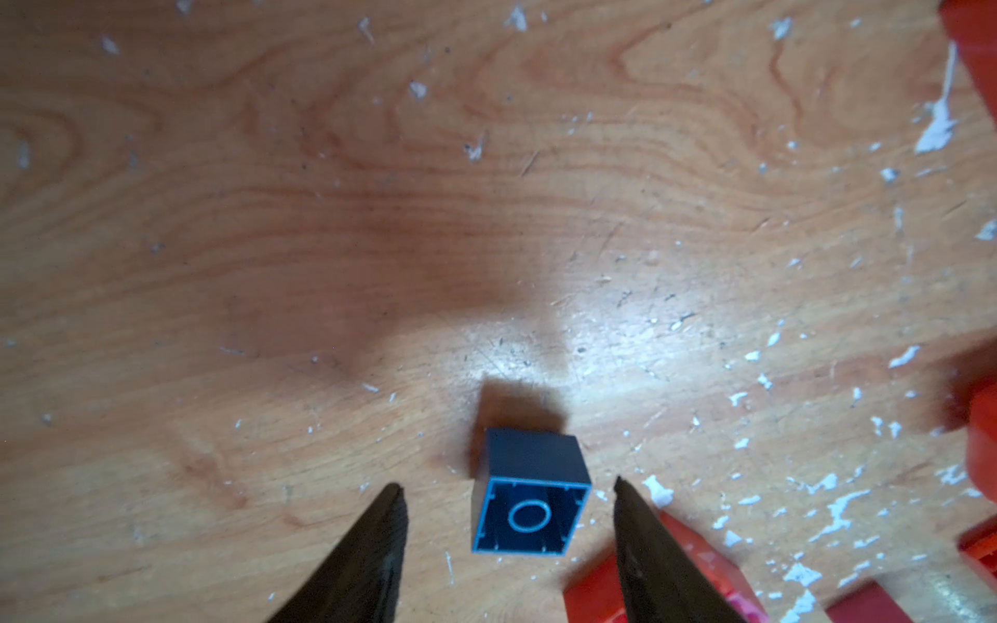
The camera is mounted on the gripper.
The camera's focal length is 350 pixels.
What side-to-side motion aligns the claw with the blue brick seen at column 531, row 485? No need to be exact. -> 9 millimetres to the right
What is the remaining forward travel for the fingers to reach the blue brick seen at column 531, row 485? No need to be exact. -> around 12 millimetres
